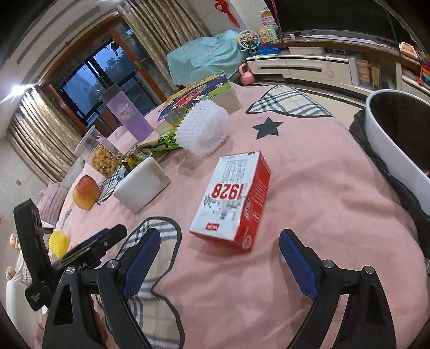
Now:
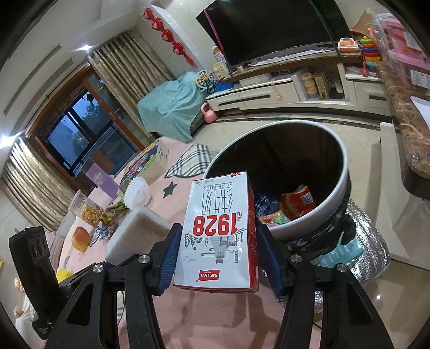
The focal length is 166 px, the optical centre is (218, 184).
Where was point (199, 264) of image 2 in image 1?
moved
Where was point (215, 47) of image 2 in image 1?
[265, 10]
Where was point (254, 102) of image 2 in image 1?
[301, 73]
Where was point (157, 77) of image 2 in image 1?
[192, 32]
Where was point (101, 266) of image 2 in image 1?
on the gripper
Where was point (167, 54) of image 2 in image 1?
[207, 11]
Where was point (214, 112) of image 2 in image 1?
[252, 74]
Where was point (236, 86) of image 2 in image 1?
[284, 52]
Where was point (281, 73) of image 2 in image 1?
[336, 52]
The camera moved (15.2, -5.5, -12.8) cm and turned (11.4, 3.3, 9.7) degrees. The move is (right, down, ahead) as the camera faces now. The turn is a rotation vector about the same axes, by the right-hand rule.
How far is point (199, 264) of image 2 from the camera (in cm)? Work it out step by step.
Same point in image 1: it moved, so can't triangulate
Estimated depth: about 8.8 cm
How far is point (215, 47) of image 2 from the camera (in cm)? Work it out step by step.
Same point in image 1: (265, 10)
Lens distortion: too large to triangulate
Estimated depth: about 136.1 cm
